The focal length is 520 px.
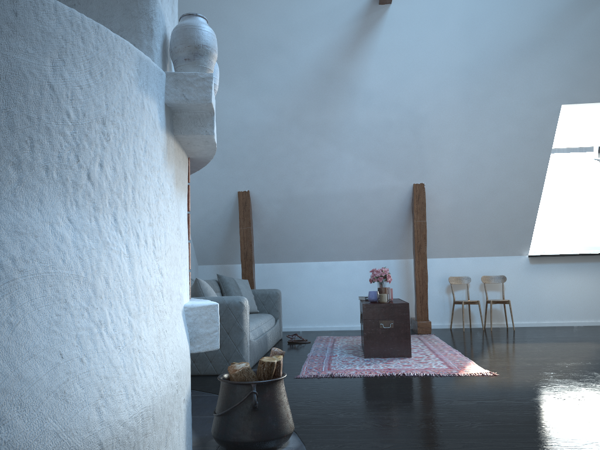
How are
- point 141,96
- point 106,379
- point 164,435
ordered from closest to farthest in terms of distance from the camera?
point 106,379 < point 164,435 < point 141,96

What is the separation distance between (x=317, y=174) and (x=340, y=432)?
14.0 ft

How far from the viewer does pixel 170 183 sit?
6.93ft

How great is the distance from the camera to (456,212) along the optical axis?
6700 mm

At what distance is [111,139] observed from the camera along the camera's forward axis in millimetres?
1693

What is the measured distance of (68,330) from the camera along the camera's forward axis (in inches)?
51.0

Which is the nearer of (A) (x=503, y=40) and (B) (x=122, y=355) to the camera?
(B) (x=122, y=355)

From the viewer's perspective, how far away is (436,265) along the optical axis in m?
7.14

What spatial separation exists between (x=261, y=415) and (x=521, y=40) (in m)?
4.88

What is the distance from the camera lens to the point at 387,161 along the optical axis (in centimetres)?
632

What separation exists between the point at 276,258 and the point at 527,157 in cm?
347

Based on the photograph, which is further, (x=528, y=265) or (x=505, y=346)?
(x=528, y=265)

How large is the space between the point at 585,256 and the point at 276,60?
190 inches

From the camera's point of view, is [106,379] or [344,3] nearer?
[106,379]

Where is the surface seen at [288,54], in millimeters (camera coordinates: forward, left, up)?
(5638, 124, 1847)

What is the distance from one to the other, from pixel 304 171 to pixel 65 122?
5011mm

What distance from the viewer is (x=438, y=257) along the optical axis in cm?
714

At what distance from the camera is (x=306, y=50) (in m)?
5.60

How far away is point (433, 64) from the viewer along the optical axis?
5.62 m

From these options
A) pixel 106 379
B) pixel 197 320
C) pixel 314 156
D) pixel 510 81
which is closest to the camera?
pixel 106 379

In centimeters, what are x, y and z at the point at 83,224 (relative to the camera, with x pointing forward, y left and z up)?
(152, 63, 0)

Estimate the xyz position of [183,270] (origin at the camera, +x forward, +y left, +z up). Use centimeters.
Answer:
(233, 52, -21)

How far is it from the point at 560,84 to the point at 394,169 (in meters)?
2.02
